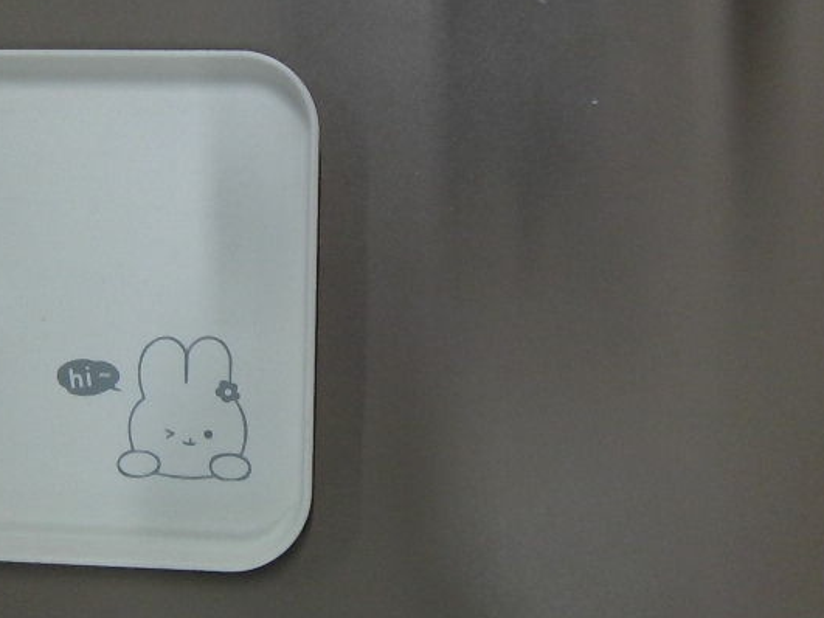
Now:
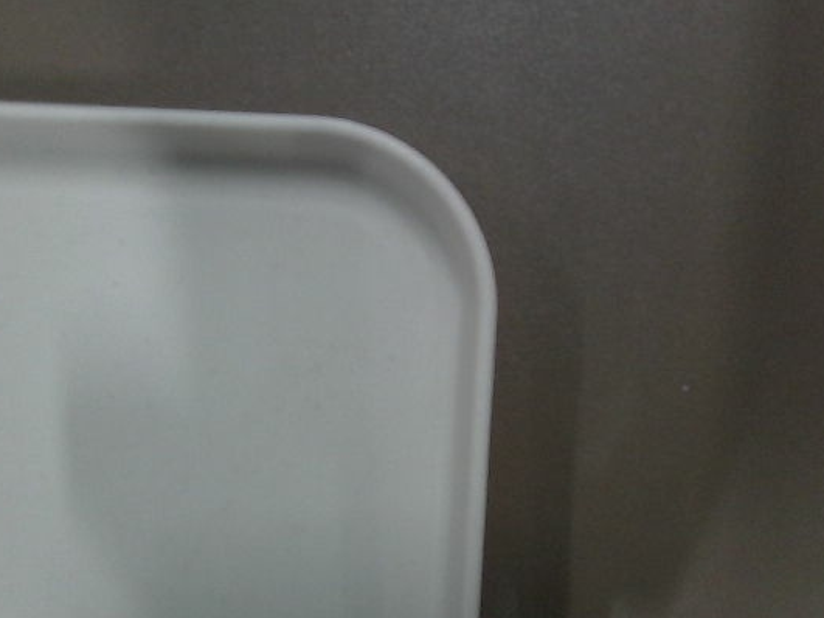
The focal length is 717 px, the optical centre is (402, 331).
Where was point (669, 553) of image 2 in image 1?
[414, 254]
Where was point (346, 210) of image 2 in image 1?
[258, 98]
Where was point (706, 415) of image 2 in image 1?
[427, 186]
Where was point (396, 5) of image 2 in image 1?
[278, 6]
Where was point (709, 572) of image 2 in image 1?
[434, 262]
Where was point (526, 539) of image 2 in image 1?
[346, 249]
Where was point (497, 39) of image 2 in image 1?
[323, 19]
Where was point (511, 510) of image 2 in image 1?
[338, 235]
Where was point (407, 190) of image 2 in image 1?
[285, 87]
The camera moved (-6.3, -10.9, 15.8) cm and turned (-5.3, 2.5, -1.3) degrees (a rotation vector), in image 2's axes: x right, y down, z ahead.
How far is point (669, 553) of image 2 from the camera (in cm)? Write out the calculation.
Match in image 1: (414, 254)
Lens distortion: small
Corrected for the turn = (414, 254) rotated by (5.3, -2.5, 1.3) degrees = (385, 186)
Parallax in y = 186 − 553 = -367 px
Pixels from centre = 186 − 331 = -145 px
Depth = (focal length × move down − pixels from centre × move ahead) ÷ parallax = (717 × (-10.9) − (-145) × 15.8) ÷ (-367) = (-7815.3 − (-2291)) ÷ (-367) = -5524.3 ÷ (-367) = 15.1 cm
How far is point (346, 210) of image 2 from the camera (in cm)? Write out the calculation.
Match in image 1: (258, 98)
Lens distortion: small
Corrected for the turn = (258, 98) rotated by (5.3, -2.5, 1.3) degrees = (226, 16)
Parallax in y = 16 − 210 = -194 px
Pixels from centre = 16 − 331 = -315 px
Depth = (focal length × move down − pixels from centre × move ahead) ÷ parallax = (717 × (-10.9) − (-315) × 15.8) ÷ (-194) = (-7815.3 − (-4977)) ÷ (-194) = -2838.3 ÷ (-194) = 14.6 cm
